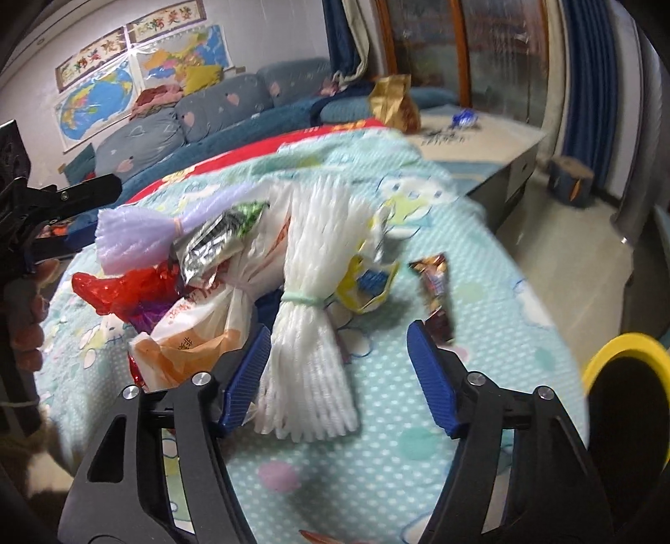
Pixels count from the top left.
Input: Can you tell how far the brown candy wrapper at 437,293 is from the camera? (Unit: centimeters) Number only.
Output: 17
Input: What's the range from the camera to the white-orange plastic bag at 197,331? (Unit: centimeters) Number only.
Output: 13
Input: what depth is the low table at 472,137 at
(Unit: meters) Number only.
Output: 0.84
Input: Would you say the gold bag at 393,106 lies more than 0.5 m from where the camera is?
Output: Yes.
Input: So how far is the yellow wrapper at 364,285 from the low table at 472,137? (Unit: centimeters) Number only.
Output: 101
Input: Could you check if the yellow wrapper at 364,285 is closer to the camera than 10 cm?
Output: No.
